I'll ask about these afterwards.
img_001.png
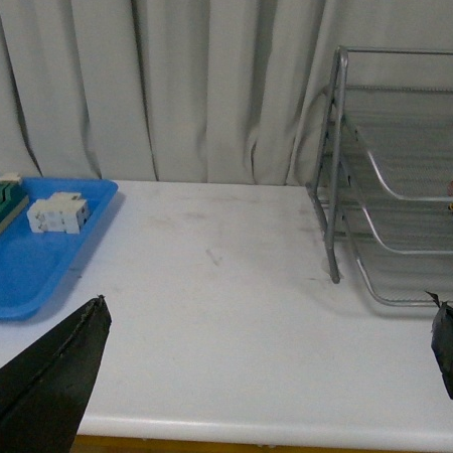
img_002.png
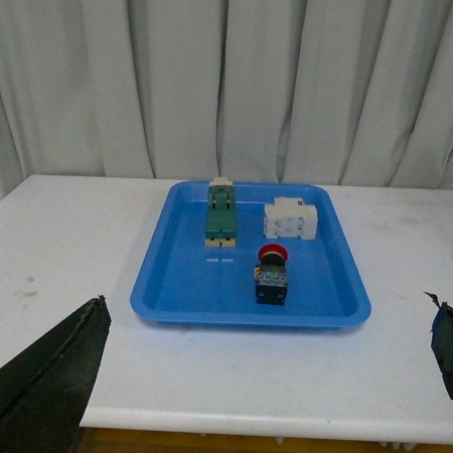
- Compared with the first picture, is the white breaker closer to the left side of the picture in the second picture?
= no
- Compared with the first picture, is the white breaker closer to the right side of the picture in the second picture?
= yes
